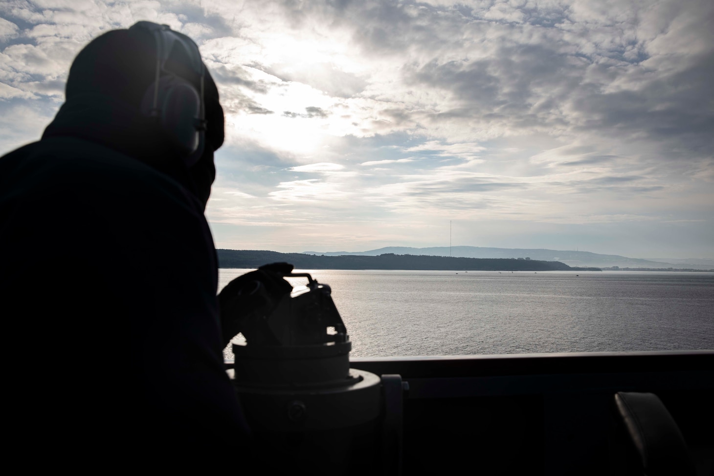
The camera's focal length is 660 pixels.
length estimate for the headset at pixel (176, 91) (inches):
7.3
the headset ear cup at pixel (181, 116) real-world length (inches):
3.9
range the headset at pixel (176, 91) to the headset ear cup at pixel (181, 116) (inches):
1.5
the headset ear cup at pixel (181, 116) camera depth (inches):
32.9
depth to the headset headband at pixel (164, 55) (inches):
33.9
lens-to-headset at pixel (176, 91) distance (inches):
33.4
